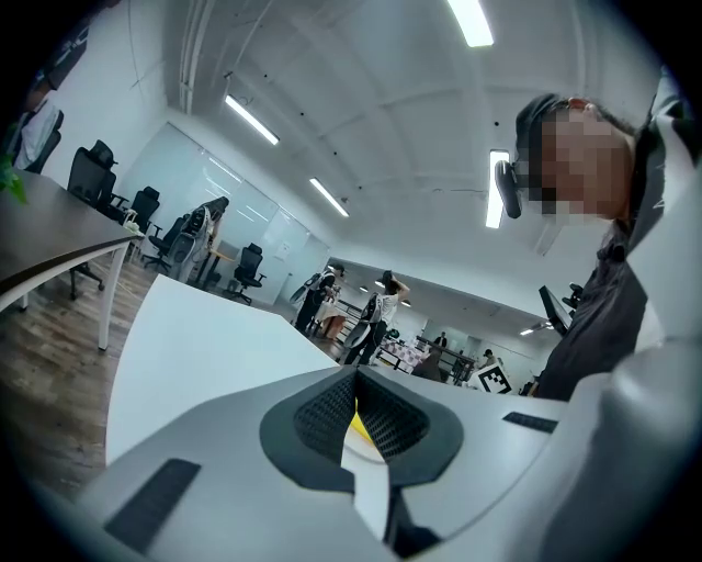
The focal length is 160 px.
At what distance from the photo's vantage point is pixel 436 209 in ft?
11.708

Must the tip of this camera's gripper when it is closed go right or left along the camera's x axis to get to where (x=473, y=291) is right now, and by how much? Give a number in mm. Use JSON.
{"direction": "right", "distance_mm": 2425}

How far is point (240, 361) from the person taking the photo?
0.324 meters

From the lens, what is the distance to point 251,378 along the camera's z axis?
294mm

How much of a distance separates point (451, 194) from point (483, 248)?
136.8 centimetres

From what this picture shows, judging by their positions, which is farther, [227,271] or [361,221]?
[361,221]

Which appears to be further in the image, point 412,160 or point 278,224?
point 278,224

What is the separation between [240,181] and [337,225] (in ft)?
10.289

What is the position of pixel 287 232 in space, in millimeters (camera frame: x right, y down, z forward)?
(-1824, -1401, 4265)

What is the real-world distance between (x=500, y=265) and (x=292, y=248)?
5137 mm

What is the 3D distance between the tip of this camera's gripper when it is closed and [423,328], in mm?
7166

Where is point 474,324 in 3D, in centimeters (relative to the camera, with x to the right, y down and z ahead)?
(440.0, 151.6, 523.2)

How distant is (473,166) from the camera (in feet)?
6.997

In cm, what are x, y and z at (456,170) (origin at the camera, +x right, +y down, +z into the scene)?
(186.1, -205.0, 239.5)

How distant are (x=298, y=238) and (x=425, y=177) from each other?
3571 millimetres

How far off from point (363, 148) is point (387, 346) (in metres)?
3.845

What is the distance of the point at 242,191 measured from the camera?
3.162 meters

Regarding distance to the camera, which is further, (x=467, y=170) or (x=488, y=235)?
(x=488, y=235)

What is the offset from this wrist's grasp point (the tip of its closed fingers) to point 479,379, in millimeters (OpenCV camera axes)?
(213, 116, 117)

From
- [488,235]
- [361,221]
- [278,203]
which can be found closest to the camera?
[488,235]

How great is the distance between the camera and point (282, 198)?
12.743 feet

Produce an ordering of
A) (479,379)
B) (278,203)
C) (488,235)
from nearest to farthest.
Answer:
1. (479,379)
2. (488,235)
3. (278,203)

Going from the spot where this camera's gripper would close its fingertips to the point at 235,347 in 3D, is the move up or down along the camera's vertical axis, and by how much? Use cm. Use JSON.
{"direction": "down", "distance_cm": 11.6}

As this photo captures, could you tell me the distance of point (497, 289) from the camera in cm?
271.0

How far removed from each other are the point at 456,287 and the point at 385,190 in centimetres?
285.5

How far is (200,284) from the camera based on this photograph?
2.597 metres

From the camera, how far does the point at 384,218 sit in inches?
189.12
